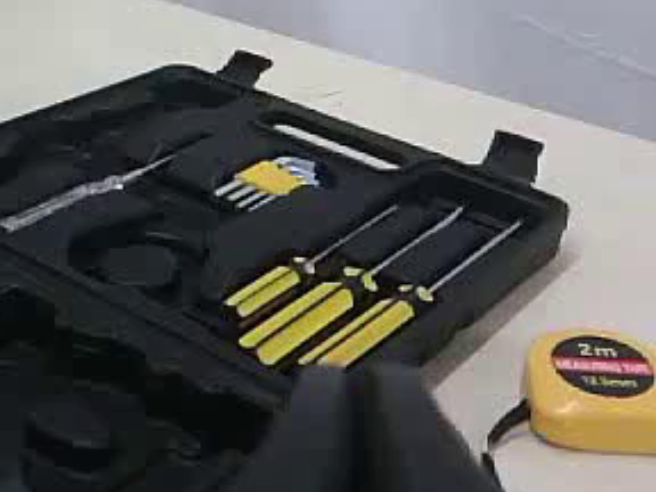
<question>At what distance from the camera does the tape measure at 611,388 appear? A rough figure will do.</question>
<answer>About 18 inches.</answer>
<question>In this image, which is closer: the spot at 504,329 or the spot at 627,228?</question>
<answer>The spot at 504,329.</answer>
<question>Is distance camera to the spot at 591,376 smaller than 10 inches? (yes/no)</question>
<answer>No.</answer>
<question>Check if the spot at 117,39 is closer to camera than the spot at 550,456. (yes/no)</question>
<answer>No.</answer>
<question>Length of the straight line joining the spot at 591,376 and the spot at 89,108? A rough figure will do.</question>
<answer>About 12 inches.</answer>
